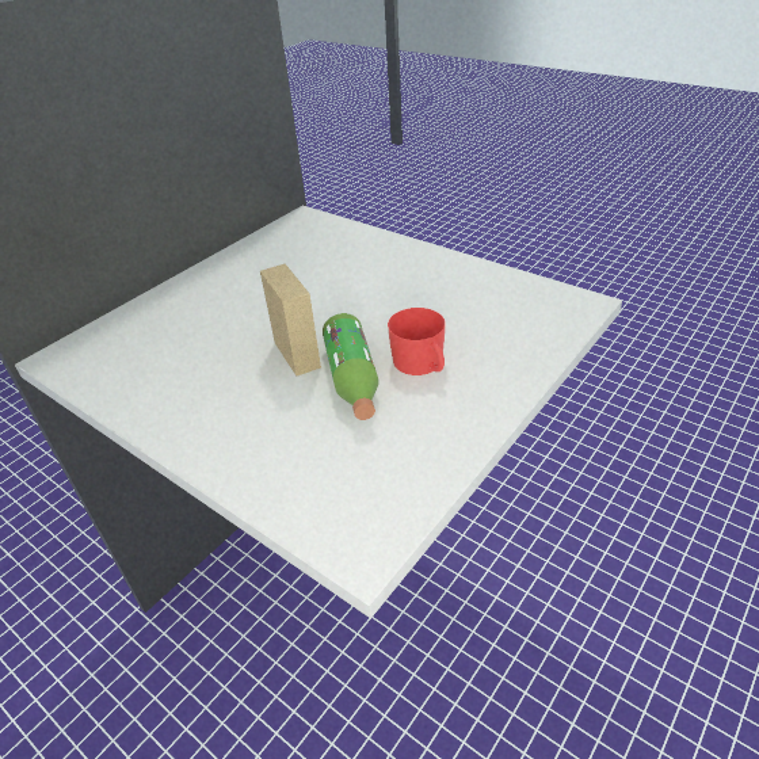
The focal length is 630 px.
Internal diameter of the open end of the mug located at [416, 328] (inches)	3.4 inches
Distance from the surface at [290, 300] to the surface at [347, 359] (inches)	4.7 inches
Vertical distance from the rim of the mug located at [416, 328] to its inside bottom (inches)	2.6 inches
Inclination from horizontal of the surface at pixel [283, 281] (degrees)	0°
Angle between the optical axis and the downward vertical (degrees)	50°
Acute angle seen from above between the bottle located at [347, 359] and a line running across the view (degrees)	78°
